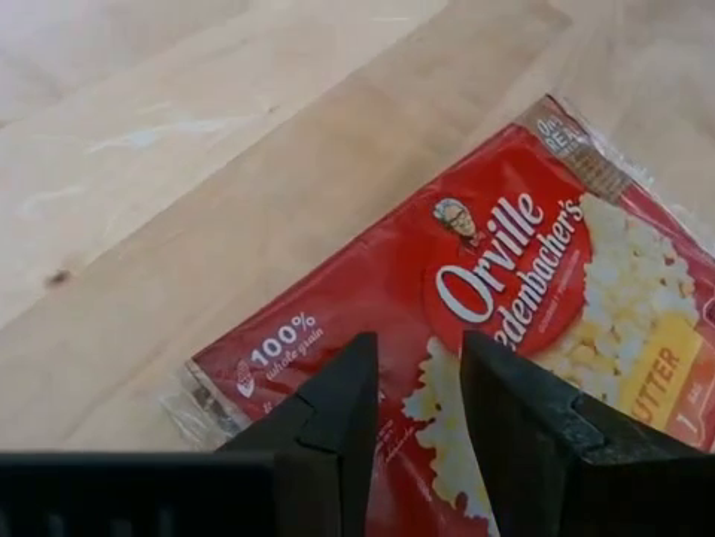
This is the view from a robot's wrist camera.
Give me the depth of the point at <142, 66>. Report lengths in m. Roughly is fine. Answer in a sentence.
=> It's 0.15 m away.
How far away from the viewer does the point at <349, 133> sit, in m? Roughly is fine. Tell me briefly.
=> Depth: 0.16 m.
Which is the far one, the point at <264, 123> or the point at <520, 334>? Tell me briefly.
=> Farther: the point at <264, 123>
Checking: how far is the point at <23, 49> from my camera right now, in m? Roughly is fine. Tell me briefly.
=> About 0.14 m from the camera.
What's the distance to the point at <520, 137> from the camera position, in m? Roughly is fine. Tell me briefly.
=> Around 0.17 m.
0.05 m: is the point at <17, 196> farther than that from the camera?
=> Yes
